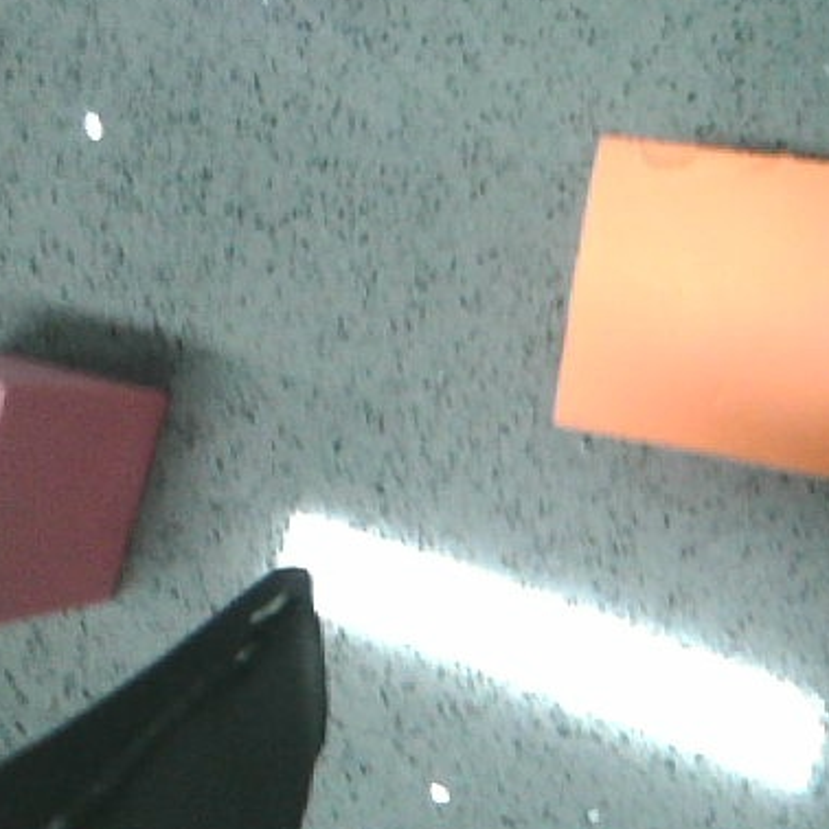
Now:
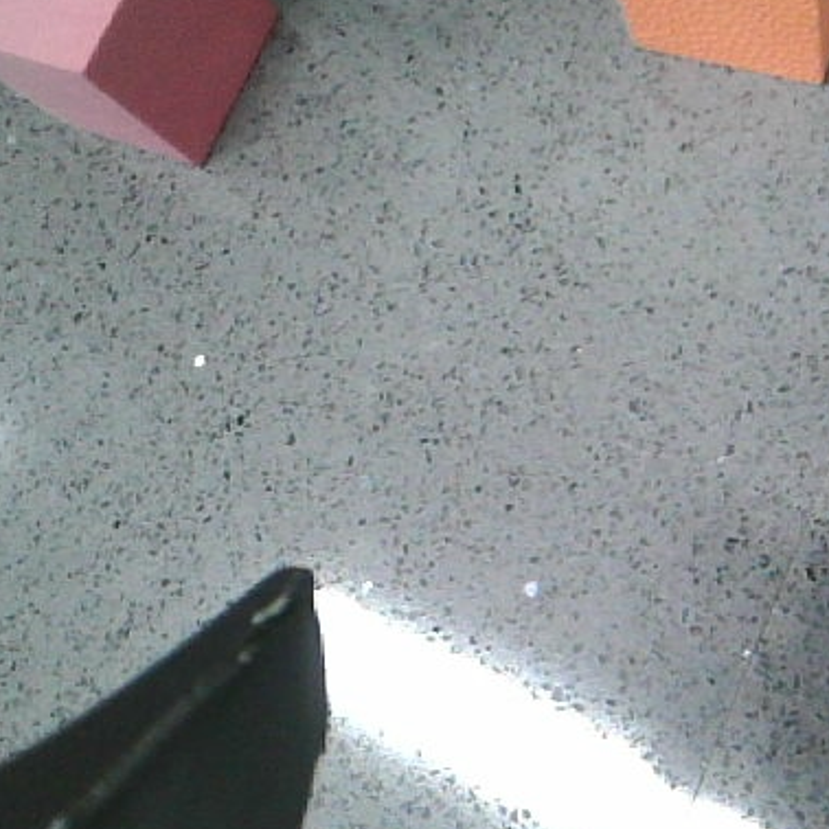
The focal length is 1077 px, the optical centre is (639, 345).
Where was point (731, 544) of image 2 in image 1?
out of view
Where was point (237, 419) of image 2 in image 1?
out of view
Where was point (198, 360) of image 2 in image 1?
out of view
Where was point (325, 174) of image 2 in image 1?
hidden
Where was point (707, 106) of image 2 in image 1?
[707, 499]
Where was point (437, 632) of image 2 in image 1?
out of view
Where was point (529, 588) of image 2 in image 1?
out of view
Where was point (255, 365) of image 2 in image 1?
out of view
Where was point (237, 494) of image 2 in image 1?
out of view
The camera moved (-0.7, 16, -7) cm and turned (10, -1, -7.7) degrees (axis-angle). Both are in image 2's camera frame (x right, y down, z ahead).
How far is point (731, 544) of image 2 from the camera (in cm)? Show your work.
Same point in image 1: out of view, so can't triangulate
Depth ≈ 29.0 cm
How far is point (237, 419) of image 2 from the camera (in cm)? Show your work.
Same point in image 1: out of view, so can't triangulate
Depth ≈ 32.5 cm
